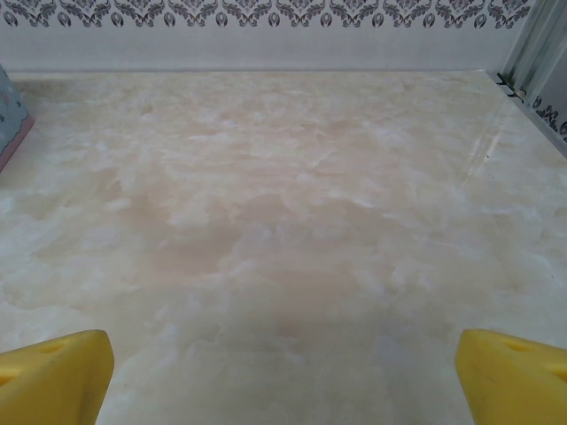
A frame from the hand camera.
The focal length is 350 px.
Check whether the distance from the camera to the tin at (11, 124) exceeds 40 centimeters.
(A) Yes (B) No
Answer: (B) No
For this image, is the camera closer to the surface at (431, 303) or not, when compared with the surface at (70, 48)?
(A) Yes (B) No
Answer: (A) Yes
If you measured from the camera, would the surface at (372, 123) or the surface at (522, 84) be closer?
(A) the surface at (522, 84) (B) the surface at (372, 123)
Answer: (B) the surface at (372, 123)
